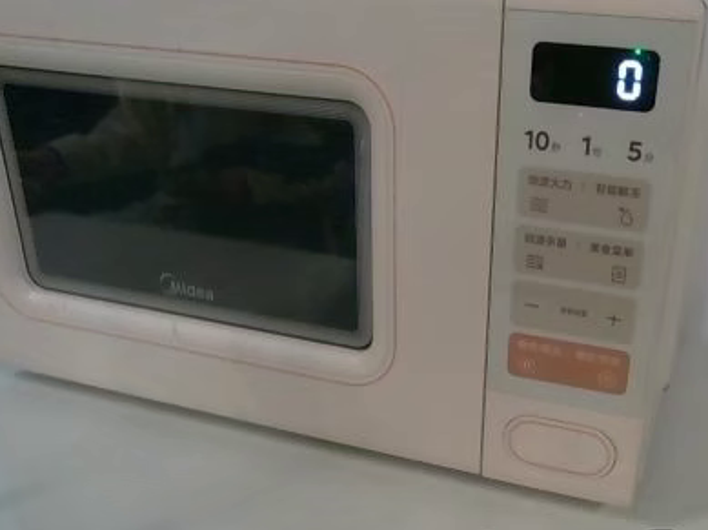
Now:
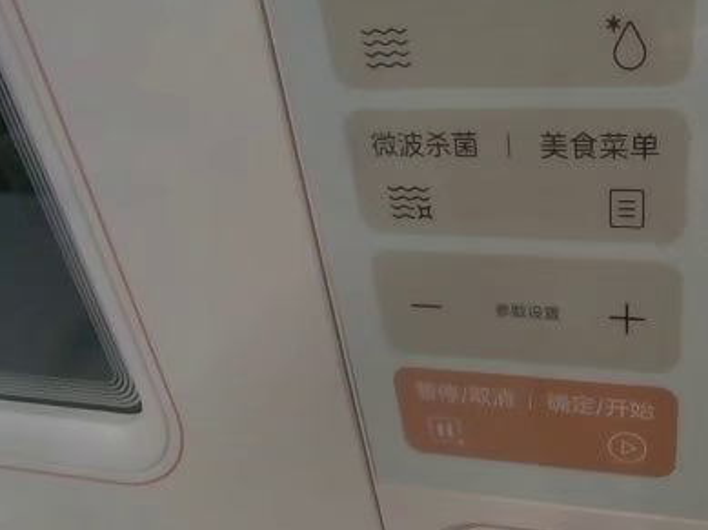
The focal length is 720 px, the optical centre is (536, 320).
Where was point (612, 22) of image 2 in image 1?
[621, 209]
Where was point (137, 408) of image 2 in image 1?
[366, 346]
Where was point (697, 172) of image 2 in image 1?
[646, 264]
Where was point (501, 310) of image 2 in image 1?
[562, 310]
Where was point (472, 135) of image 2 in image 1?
[564, 240]
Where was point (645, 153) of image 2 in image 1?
[627, 255]
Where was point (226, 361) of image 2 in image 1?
[430, 322]
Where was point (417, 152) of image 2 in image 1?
[542, 243]
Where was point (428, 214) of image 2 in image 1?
[541, 267]
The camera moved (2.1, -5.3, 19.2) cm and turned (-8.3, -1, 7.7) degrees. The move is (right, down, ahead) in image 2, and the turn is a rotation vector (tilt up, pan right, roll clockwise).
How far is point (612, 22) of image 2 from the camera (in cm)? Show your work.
In image 1: (621, 209)
Lens distortion: small
Corrected for the turn = (621, 209) rotated by (8.3, 1, -7.7) degrees = (614, 87)
Disparity in y = 87 - 22 = 65 px
Pixels from centre = 87 - 320 = -233 px
Depth = (focal length * move down - pixels from centre * move ahead) / disparity = (720 * (-5.3) - (-233) * 19.2) / 65 = (-3816 - (-4473.6)) / 65 = 657.6 / 65 = 10.1 cm
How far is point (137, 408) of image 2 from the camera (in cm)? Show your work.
In image 1: (366, 346)
Lens distortion: small
Corrected for the turn = (366, 346) rotated by (8.3, 1, -7.7) degrees = (377, 264)
Disparity in x = 377 - 137 = 240 px
Pixels from centre = 377 - 536 = -159 px
Depth = (focal length * move right - pixels from centre * move ahead) / disparity = (720 * 2.1 - (-159) * 19.2) / 240 = (1512 - (-3052.8)) / 240 = 4564.8 / 240 = 19.0 cm
